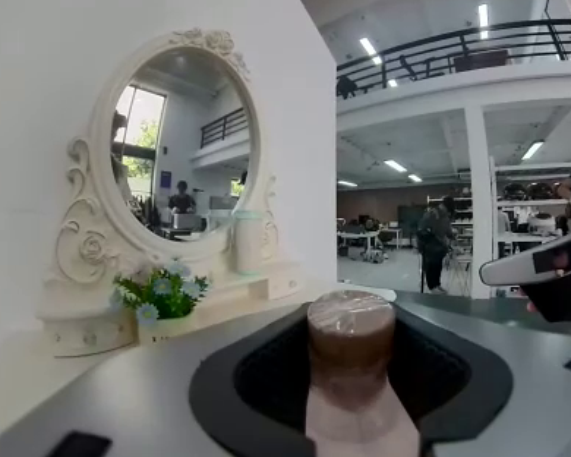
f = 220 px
Say how much deeper pixel x=432, y=223 sits than pixel x=324, y=54. -> 65.9 inches
Depth to pixel x=185, y=78, please. -> 22.8 inches
Does pixel x=324, y=232 or pixel x=346, y=65 sit farther from the camera? -> Pixel x=346, y=65
